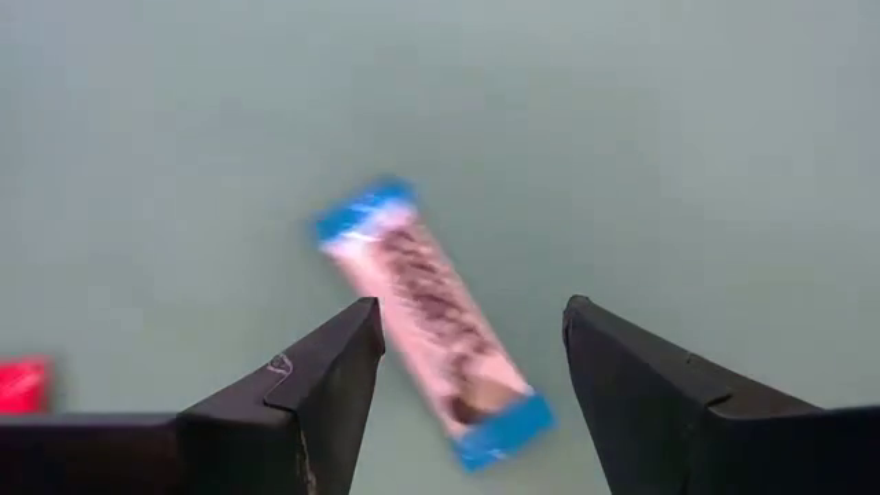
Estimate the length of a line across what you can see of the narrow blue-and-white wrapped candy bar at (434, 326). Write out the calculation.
Actual size ≈ 10.3 cm
Edges: (352, 197), (514, 452)
Size in pixels = √((514 − 352)² + (452 − 197)²) = 302 px
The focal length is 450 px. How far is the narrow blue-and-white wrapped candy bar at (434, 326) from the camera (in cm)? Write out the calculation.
Depth = focal length × actual size / size in pixels = 450 × 10.3 / 302 = 15.3 cm
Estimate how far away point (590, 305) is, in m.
0.099
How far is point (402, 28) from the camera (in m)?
0.158
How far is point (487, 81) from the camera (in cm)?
15.5
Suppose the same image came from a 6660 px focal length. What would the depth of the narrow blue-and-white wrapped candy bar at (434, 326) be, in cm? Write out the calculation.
Depth = focal length × actual size / size in pixels = 6660 × 10.3 / 302 = 227.1 cm
